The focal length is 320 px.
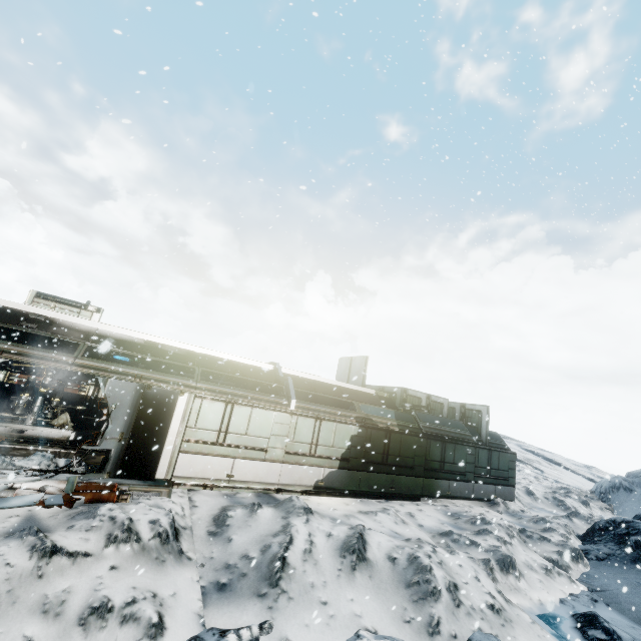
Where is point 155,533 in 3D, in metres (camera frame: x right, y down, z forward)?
(-3.57, 4.61, 6.94)

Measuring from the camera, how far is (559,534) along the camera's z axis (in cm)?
1369

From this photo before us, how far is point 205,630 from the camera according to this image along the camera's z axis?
5.68m

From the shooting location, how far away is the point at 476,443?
17422 millimetres

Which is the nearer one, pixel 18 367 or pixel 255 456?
pixel 255 456

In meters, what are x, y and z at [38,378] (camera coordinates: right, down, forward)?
(-13.43, 2.74, 15.27)

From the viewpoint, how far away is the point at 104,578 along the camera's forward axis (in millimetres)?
5734

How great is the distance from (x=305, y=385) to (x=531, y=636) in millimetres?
10526

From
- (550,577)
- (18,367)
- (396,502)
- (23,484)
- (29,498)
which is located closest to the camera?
(29,498)

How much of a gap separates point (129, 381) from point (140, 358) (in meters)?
5.52

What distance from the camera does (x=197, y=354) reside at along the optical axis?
13500 mm

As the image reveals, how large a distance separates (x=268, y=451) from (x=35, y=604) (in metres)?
7.08

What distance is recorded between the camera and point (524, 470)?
30172 millimetres

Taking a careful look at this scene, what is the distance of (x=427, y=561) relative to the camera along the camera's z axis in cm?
838

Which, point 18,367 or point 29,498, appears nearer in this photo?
point 29,498

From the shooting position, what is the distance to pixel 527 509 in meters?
17.5

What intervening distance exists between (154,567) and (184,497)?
3367mm

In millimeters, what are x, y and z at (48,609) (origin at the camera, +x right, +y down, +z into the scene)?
(-4252, 4518, 5012)

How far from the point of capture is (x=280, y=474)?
11695 millimetres

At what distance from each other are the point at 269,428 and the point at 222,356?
14.1 ft

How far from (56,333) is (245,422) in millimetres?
7077

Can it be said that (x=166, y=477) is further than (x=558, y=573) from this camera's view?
No

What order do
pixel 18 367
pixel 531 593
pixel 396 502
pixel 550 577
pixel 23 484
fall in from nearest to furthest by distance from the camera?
pixel 23 484 < pixel 531 593 < pixel 550 577 < pixel 396 502 < pixel 18 367
